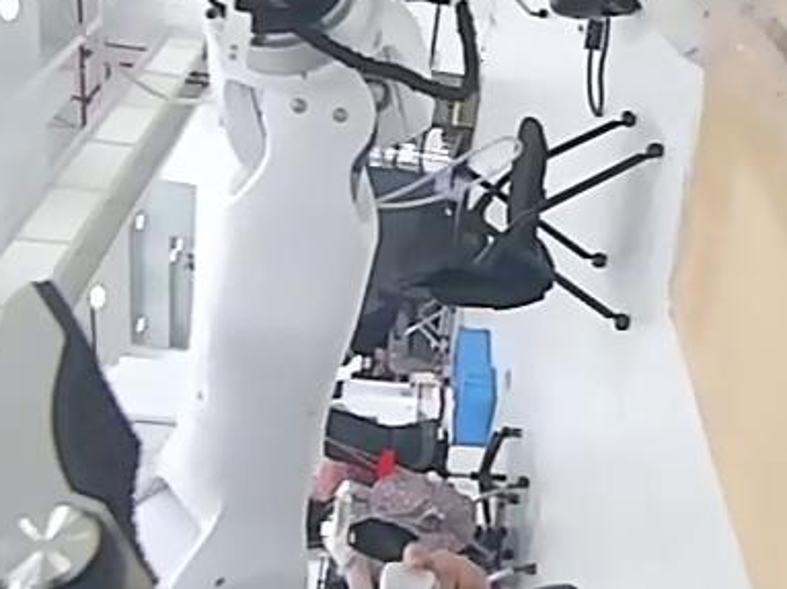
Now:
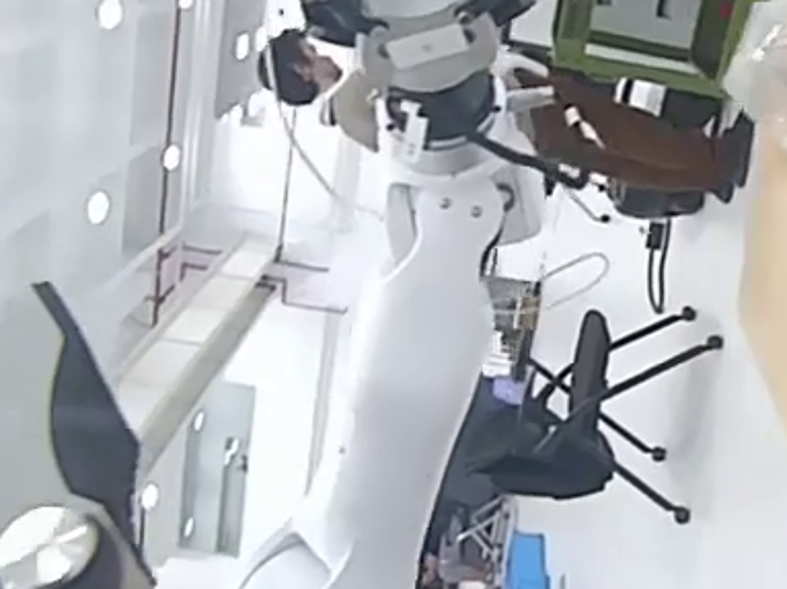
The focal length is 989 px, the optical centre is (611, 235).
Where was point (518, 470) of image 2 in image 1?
[457, 282]
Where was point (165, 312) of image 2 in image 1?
[94, 113]
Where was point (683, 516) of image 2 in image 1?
[623, 322]
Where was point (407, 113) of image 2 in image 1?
[224, 4]
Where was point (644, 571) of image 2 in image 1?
[586, 378]
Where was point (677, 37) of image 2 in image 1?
out of view
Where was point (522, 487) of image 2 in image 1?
[462, 298]
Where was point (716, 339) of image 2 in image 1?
[656, 148]
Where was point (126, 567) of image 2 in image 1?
on the gripper
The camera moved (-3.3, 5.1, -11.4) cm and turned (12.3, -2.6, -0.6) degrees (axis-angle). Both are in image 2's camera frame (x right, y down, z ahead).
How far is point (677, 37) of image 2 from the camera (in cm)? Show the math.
Match in image 1: out of view, so can't triangulate
Depth by eye ≈ 205.3 cm
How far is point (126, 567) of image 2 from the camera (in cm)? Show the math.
Match in image 1: it moves with the camera, so can't triangulate
Depth by eye ≈ 8.2 cm
